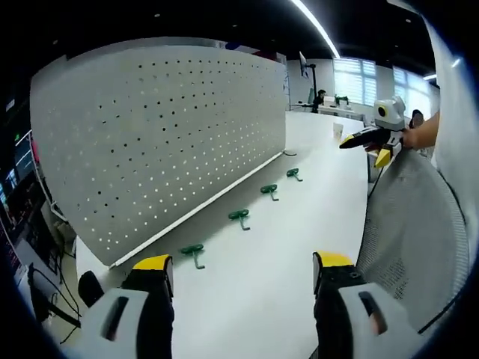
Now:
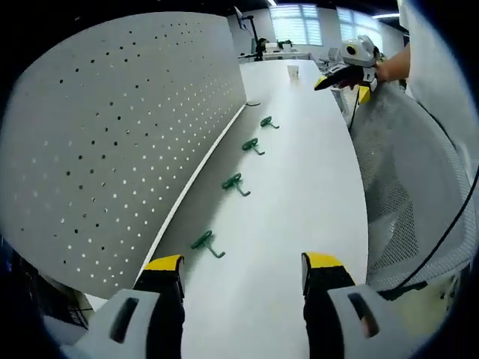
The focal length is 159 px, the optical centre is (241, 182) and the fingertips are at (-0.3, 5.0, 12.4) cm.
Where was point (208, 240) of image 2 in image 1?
[197, 252]
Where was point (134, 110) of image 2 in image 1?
[177, 127]
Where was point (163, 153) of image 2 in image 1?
[190, 171]
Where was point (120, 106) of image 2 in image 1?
[167, 120]
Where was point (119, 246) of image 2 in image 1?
[125, 222]
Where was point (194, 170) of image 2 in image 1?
[213, 195]
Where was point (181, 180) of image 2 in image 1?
[198, 198]
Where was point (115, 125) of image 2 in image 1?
[159, 133]
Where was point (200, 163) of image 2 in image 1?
[220, 191]
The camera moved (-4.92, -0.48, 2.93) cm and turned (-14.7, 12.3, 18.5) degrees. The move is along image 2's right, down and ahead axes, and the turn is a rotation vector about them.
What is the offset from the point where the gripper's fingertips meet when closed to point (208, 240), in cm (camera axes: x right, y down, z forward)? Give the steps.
Match in image 1: (197, 252)
Lens distortion: small
With the camera's turn undone = (197, 252) rotated by (14.7, -12.3, -18.5) degrees = (182, 226)
Shift in x = 182 - 208 = -26 px
Pixels from centre = 182 - 241 = -59 px
Depth = (focal length * move right - pixels from centre * move ahead) / shift = (159 * (-4.92) - (-59) * 2.93) / (-26) = (-782.28 - (-172.87)) / (-26) = -609.41 / (-26) = 23.4 cm
Right of the camera ≈ -5.2 cm
Down from the camera ≈ 9.1 cm
From the fingertips = (right, down, depth) - fingertips = (-5.2, 9.1, 23.4) - (-0.3, 5.0, 12.4) = (-4.9, 4.1, 11.0) cm
Between the fingers? no
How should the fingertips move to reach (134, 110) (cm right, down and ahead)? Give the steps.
Match in image 1: (177, 127)
Lens distortion: too large to triangulate
Depth by eye ≈ 17.7 cm
Right of the camera ≈ -15.9 cm
Down from the camera ≈ -10.7 cm
From the fingertips = (right, down, depth) - fingertips = (-15.9, -10.7, 17.7) - (-0.3, 5.0, 12.4) = (-15.6, -15.7, 5.3) cm
Between the fingers? no
